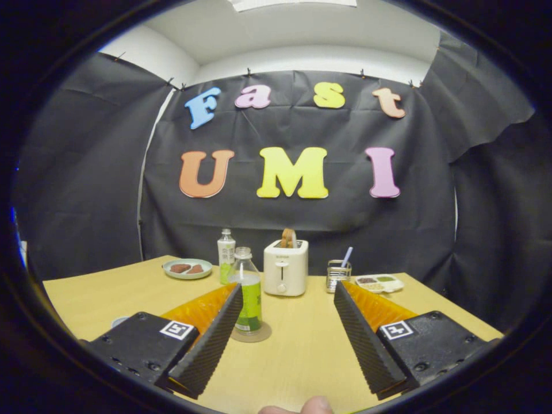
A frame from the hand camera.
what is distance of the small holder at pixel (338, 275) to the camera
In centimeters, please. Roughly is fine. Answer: 53 cm
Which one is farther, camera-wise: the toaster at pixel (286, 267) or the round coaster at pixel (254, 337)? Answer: the toaster
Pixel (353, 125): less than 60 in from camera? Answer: yes
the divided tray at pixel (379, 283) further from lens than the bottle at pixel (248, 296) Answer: yes
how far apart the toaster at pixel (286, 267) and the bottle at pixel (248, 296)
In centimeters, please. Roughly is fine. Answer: 24 cm
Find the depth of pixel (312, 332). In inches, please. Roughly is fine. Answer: 12 in
